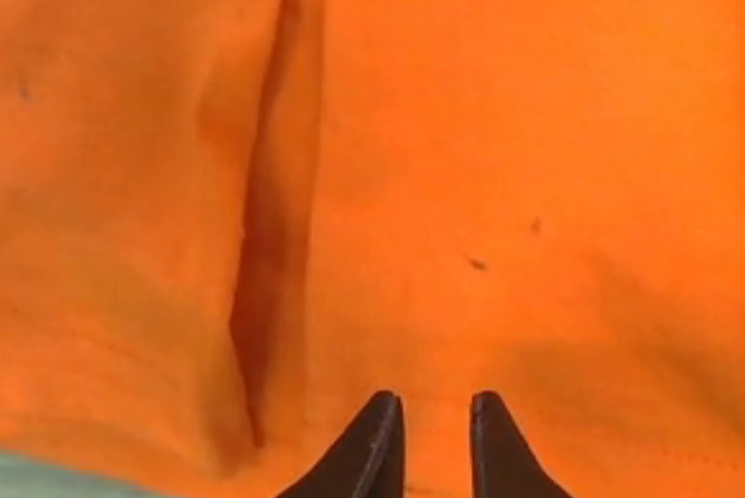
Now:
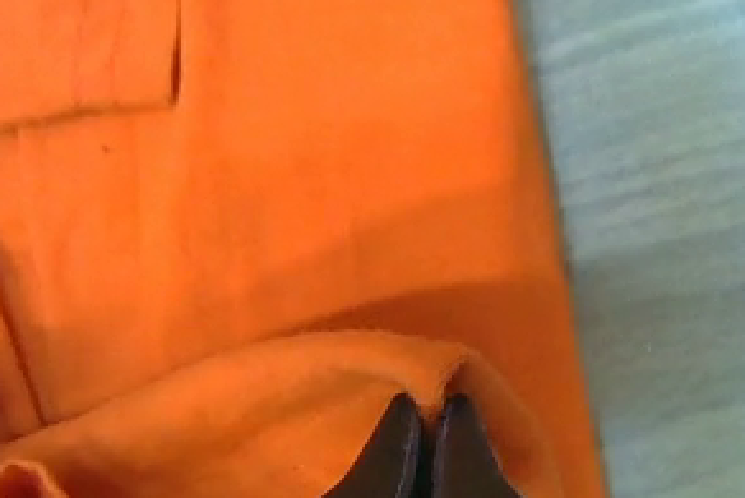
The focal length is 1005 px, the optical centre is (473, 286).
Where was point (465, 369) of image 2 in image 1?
moved
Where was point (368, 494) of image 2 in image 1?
on the gripper
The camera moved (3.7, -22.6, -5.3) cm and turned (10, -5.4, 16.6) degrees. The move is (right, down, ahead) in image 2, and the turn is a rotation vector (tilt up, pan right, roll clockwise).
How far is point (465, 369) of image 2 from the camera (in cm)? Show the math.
Match in image 1: it moved, so can't triangulate
Estimated depth ≈ 15.4 cm
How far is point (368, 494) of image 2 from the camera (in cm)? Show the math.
Match in image 1: it moves with the camera, so can't triangulate
Estimated depth ≈ 10.6 cm
